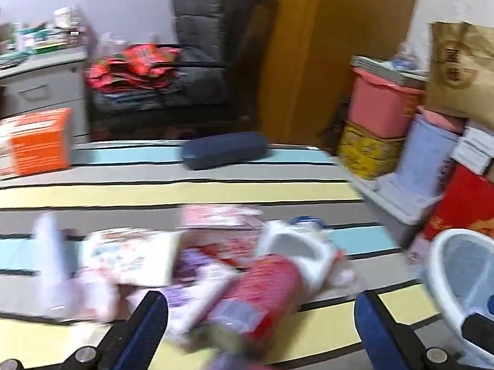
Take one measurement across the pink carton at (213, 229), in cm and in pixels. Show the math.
Actual size ≈ 6.8 cm
Opposite edges: (181, 221), (257, 241)
Size in the image = √((257 - 181)² + (241 - 221)²) = 79 px
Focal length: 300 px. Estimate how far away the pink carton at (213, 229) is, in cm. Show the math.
Distance from the camera = focal length · actual size / size in the image = 300 · 6.8 / 79 = 25.8 cm
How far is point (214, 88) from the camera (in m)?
0.85
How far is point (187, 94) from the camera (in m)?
0.83
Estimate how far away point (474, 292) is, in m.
0.41
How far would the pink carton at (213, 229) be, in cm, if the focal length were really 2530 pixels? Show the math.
Distance from the camera = focal length · actual size / size in the image = 2530 · 6.8 / 79 = 217.8 cm
